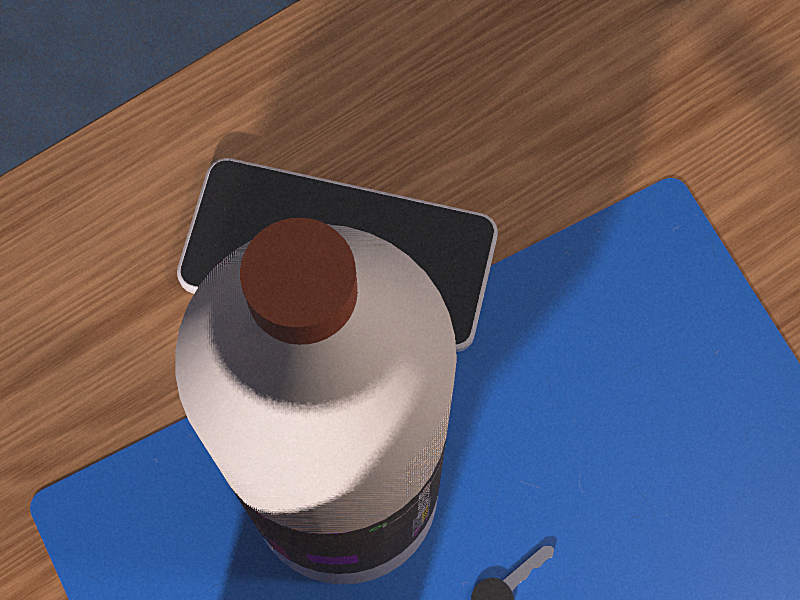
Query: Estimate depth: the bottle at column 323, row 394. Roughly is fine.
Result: Somewhere near 39 cm.
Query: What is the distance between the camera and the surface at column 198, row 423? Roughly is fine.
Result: That's 42 cm.
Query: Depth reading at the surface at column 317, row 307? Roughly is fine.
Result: It's roughly 35 cm from the lens.
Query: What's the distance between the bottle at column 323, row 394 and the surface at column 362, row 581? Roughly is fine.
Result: My estimate is 27 cm.
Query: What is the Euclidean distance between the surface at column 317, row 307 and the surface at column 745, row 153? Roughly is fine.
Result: roughly 41 cm
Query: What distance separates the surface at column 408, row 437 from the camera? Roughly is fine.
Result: Its depth is about 41 cm.
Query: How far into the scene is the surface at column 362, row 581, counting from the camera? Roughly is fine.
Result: Its depth is about 63 cm.
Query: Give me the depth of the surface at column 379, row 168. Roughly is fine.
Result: Roughly 70 cm.
